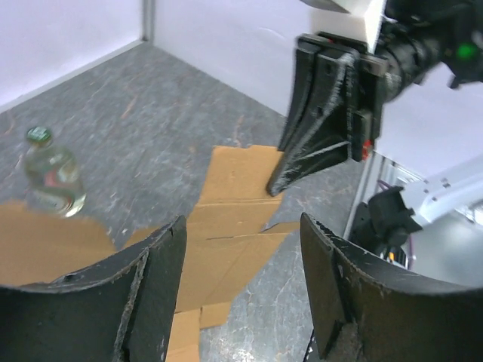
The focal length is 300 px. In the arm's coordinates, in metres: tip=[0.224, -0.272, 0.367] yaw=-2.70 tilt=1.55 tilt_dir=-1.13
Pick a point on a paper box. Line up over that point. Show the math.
Paper box: at (237, 228)
Going straight down, the gripper lands at: (191, 349)
Error right in the picture ≈ 0.019 m
Error up in the picture ≈ 0.063 m
Picture right, in the arm's axes = (cos(yaw), sin(yaw)) = (cos(-2.70), sin(-2.70)) = (-0.904, -0.427)
Picture up, in the arm's axes = (-sin(yaw), cos(yaw)) = (0.427, -0.904)
Move = error right * picture right + error up * picture up = 0.019 * (-0.904, -0.427) + 0.063 * (0.427, -0.904) = (0.010, -0.065) m
Target = tip + move = (0.224, -0.272) + (0.010, -0.065) = (0.234, -0.337) m
Length of the move = sqrt(0.010^2 + (-0.065)^2) = 0.066 m
Lined up before moving (within 0.02 m)? 0.066 >= 0.02, so no
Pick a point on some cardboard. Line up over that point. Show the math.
Cardboard: at (207, 286)
Going straight down, the gripper lands at: (191, 349)
Error right in the picture ≈ 0.005 m
Error up in the picture ≈ 0.051 m
Picture right, in the arm's axes = (cos(yaw), sin(yaw)) = (cos(-2.70), sin(-2.70)) = (-0.904, -0.427)
Picture up, in the arm's axes = (-sin(yaw), cos(yaw)) = (0.427, -0.904)
Move = error right * picture right + error up * picture up = 0.005 * (-0.904, -0.427) + 0.051 * (0.427, -0.904) = (0.017, -0.048) m
Target = tip + move = (0.224, -0.272) + (0.017, -0.048) = (0.241, -0.320) m
Length of the move = sqrt(0.017^2 + (-0.048)^2) = 0.051 m
Lined up before moving (within 0.02 m)? 0.051 >= 0.02, so no
